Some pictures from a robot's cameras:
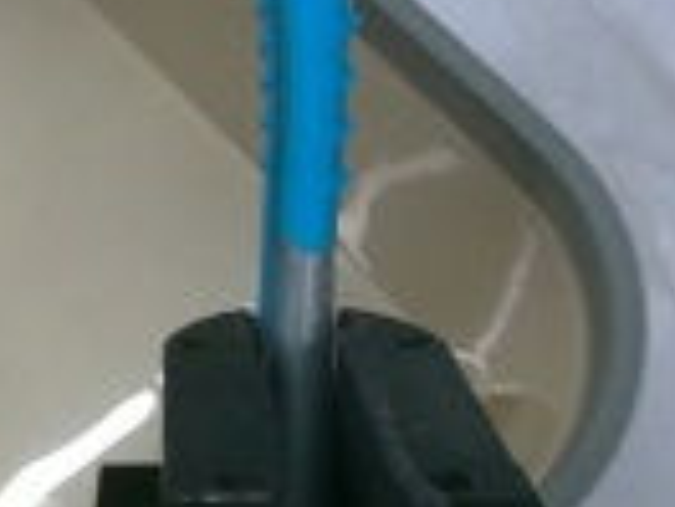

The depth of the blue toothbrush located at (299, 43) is 3.4 in.
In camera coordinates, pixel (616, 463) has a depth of 9.0 in.
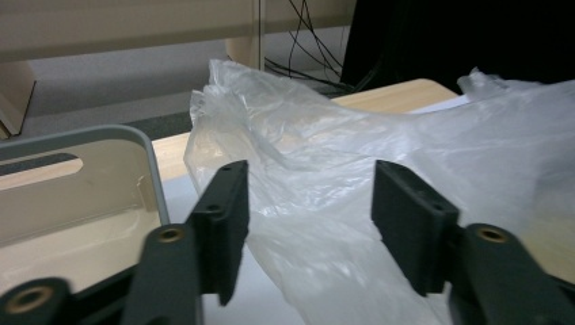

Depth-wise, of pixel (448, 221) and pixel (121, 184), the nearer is pixel (448, 221).
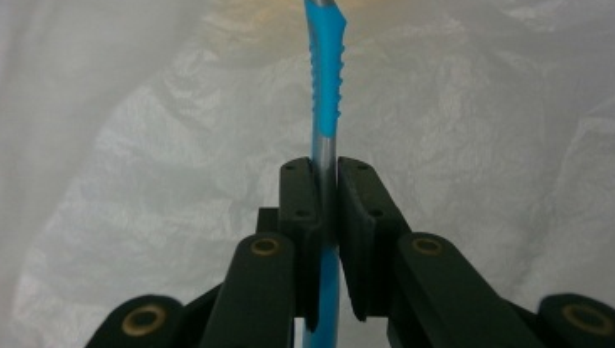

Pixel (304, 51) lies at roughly 7.0 in from the camera.
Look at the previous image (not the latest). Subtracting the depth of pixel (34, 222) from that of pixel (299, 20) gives 50.9 in.
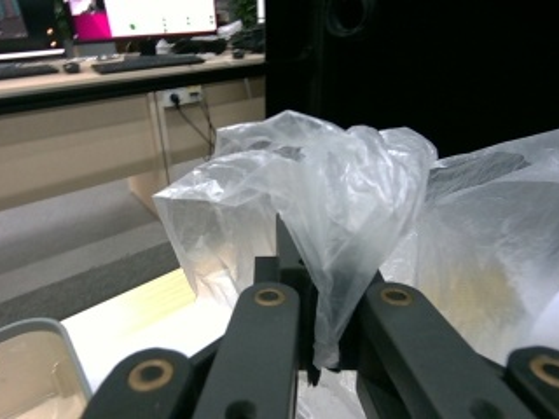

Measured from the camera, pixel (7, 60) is 59.7 in away.
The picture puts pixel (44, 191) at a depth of 56.7 in.
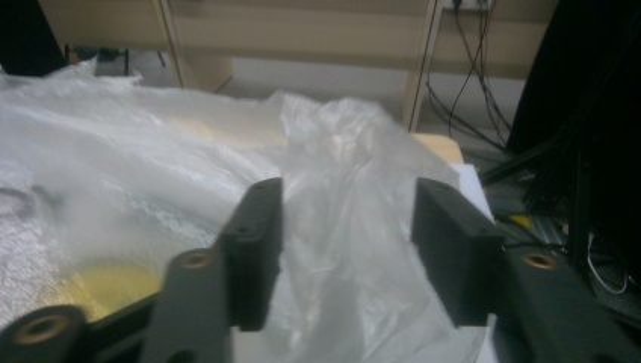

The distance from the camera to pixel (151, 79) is 86.2 in.
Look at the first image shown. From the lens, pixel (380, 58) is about 6.6 in away.
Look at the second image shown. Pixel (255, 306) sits 8.7 in from the camera.
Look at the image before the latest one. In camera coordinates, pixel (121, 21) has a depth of 63.1 in.
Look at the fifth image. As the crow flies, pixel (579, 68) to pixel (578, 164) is 11.7 in.
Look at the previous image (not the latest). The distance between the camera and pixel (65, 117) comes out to 54.3 in.
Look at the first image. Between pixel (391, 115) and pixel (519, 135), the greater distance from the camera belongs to pixel (391, 115).
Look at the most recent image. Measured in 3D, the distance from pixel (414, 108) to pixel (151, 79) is 67.8 in.
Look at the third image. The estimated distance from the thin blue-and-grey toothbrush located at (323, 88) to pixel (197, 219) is 3.8 in.
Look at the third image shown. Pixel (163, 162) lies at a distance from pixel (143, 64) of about 2.1 in.
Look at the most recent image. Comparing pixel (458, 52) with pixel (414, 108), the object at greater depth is pixel (414, 108).
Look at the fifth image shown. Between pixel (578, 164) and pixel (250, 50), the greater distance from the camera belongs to pixel (250, 50).
